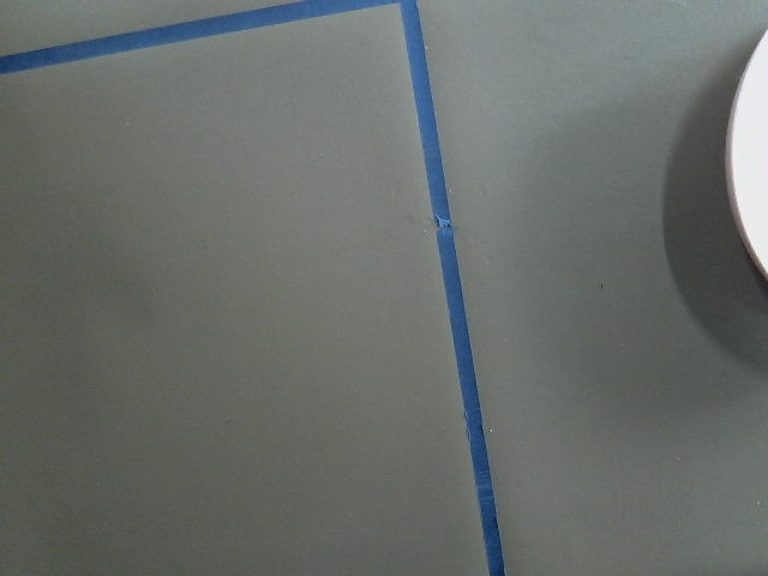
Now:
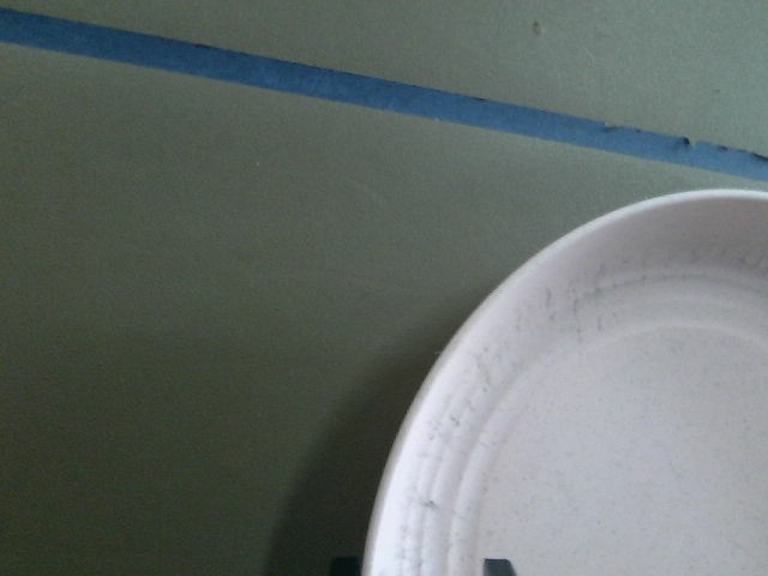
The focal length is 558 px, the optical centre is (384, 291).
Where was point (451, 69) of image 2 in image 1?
out of view
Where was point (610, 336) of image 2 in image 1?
out of view
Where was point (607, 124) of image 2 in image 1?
out of view
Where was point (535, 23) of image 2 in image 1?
out of view
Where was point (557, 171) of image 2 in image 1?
out of view
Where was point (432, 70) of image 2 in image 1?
out of view
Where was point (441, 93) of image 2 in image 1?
out of view
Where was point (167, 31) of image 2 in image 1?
out of view
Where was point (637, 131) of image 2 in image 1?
out of view
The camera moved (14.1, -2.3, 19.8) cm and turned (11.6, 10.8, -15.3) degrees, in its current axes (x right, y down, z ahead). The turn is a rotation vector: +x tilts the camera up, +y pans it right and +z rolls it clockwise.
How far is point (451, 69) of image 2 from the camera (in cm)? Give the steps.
In image 1: out of view, so can't triangulate
Depth ≈ 18.2 cm
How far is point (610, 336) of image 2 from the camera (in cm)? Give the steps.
In image 1: out of view, so can't triangulate
Depth ≈ 18.1 cm
